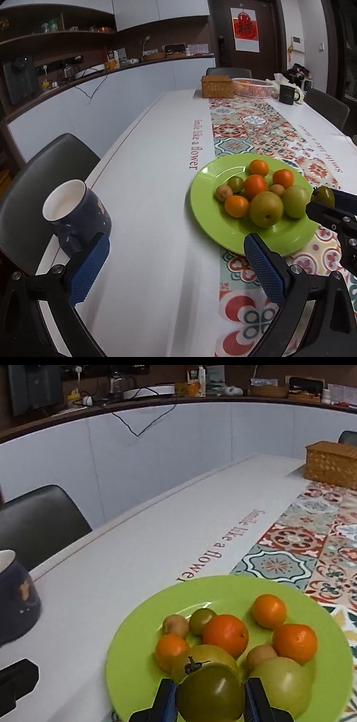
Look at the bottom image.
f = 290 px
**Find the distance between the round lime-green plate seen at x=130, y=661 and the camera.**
242 mm.

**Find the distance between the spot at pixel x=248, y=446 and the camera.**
1893 mm.

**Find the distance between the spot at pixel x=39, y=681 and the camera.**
246 mm.

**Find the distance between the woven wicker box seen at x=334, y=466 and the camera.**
698 mm.

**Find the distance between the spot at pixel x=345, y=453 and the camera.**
690 mm.

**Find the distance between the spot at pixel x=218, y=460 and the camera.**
1812 mm.

